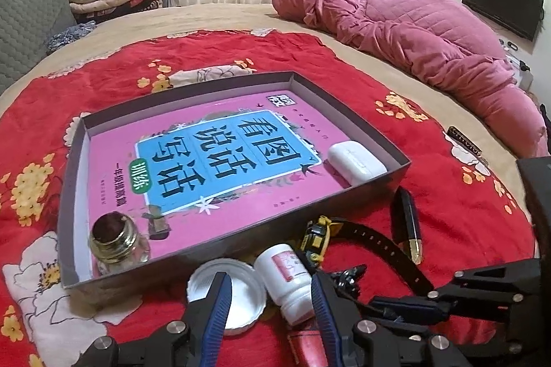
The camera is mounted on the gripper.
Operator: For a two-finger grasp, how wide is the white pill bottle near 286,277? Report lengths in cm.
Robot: 2.5 cm
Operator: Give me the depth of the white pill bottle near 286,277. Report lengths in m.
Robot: 0.140 m
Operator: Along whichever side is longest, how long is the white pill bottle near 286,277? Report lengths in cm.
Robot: 4.8 cm
